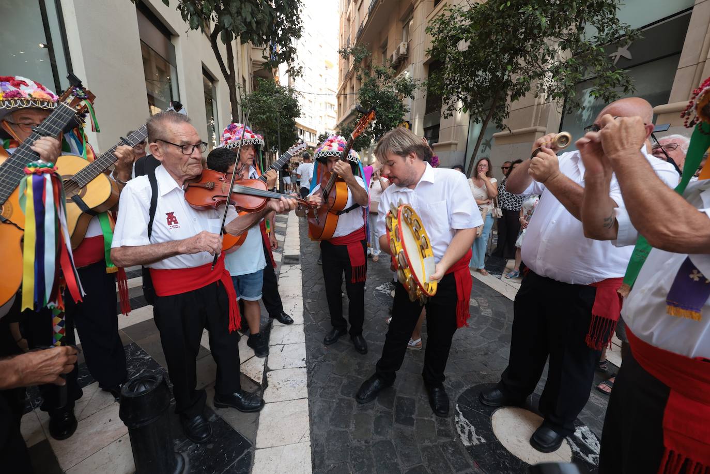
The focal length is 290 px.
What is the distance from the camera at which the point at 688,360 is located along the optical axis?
0.99m

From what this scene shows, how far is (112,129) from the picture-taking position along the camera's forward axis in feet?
17.1

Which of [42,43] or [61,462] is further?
[42,43]

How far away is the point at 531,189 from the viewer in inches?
97.6

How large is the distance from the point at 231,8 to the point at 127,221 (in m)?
3.30

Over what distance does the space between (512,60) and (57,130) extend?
20.5 feet

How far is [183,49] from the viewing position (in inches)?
326

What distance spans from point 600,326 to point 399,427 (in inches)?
62.9

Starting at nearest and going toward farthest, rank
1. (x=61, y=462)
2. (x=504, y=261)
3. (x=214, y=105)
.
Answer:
(x=61, y=462)
(x=504, y=261)
(x=214, y=105)

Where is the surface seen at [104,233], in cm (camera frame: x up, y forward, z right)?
(3, 220, -191)

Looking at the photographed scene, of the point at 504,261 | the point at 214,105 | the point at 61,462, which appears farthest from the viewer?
the point at 214,105

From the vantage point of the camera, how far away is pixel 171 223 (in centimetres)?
188

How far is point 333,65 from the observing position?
69.9 m

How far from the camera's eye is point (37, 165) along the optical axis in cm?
119

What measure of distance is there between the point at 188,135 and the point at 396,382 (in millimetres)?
2687

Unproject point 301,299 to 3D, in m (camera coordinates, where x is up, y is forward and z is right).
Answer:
(-0.97, 4.48, -0.84)

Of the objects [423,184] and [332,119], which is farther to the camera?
[332,119]

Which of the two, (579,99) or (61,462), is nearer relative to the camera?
(61,462)

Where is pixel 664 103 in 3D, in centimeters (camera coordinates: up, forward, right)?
(275, 596, 640)

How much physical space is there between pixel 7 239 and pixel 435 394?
2.84 m

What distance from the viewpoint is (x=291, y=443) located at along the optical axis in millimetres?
2129

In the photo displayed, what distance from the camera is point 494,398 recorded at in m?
2.51

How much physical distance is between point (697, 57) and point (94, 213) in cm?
897
